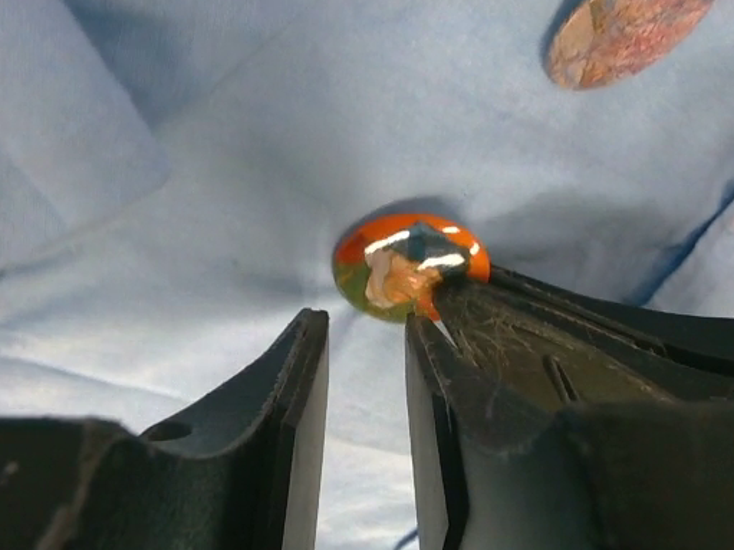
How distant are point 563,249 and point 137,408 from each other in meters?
0.14

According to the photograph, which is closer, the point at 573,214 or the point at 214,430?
the point at 214,430

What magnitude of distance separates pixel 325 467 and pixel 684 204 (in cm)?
16.5

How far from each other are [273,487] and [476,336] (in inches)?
3.82

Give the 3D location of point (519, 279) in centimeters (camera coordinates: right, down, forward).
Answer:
(4.3, 0.1, 15.9)

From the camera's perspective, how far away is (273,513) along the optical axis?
6.8 cm

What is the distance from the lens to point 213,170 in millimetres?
125

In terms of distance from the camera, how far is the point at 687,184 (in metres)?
0.20

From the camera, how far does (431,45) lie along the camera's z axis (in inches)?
4.99

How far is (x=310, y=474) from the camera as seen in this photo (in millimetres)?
108

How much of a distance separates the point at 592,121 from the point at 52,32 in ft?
0.46

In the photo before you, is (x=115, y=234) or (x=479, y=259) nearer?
(x=115, y=234)

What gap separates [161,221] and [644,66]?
135mm

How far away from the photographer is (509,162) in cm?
15.9

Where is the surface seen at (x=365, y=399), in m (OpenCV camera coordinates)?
(0.000, 0.043, 0.199)

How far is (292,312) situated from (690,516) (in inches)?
5.33

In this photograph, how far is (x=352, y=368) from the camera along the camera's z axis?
186 millimetres

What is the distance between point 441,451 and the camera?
7.3 centimetres

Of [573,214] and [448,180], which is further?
[573,214]

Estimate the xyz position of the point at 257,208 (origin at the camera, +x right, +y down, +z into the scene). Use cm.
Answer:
(-2.6, -1.6, 13.6)

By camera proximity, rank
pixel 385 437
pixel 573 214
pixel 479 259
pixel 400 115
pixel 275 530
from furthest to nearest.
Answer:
1. pixel 385 437
2. pixel 573 214
3. pixel 479 259
4. pixel 400 115
5. pixel 275 530

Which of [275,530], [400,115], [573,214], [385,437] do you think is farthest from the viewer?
[385,437]

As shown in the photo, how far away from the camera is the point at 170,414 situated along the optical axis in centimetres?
16.4
